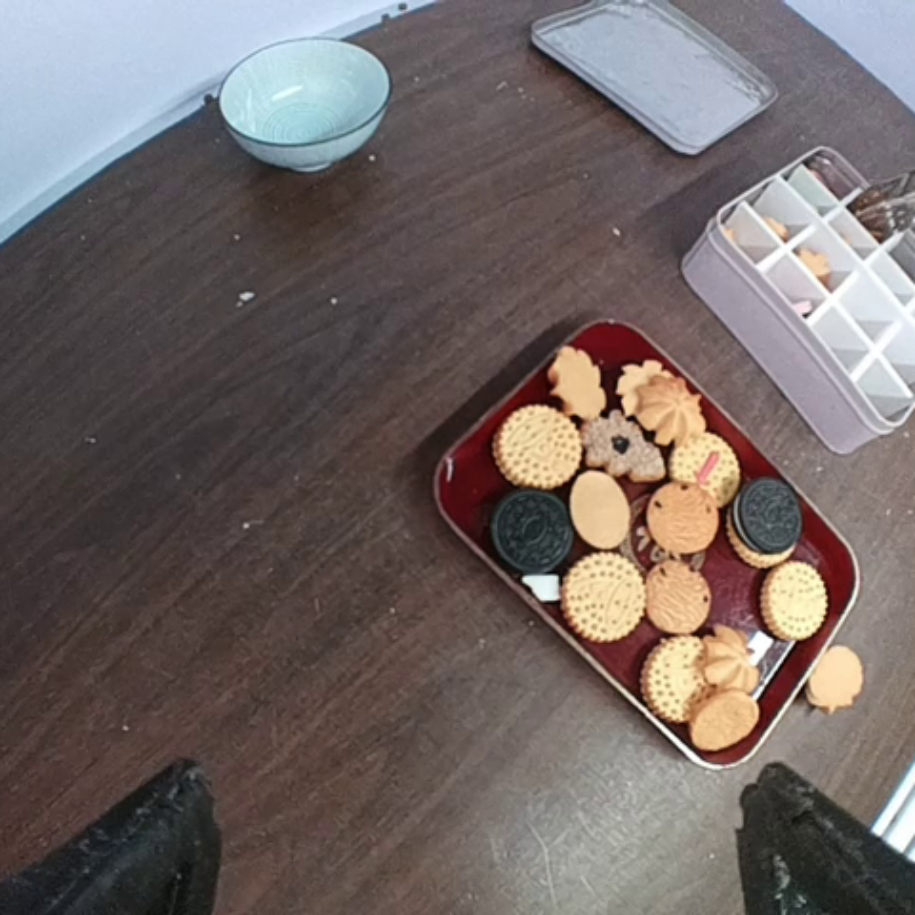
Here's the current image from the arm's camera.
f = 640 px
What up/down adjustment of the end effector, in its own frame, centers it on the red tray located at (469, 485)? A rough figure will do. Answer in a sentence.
In the gripper's frame, the vertical correction needed to align with the red tray located at (469, 485) is 6 centimeters down.
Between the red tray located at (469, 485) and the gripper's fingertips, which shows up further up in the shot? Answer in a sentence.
The red tray located at (469, 485) is further up in the shot.
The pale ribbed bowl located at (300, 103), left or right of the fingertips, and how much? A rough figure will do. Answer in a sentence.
The arm's lateral step to align the jaws with the pale ribbed bowl located at (300, 103) is 12 centimeters left.
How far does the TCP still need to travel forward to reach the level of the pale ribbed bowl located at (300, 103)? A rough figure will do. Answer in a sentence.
Projected onto the approach axis, the distance from the fingertips to the pale ribbed bowl located at (300, 103) comes to 39 centimeters.
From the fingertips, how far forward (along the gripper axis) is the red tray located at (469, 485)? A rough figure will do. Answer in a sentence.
The remaining forward travel before the fingers are even with the red tray located at (469, 485) is 25 centimeters.
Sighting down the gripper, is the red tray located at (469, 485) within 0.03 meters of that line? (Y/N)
N.
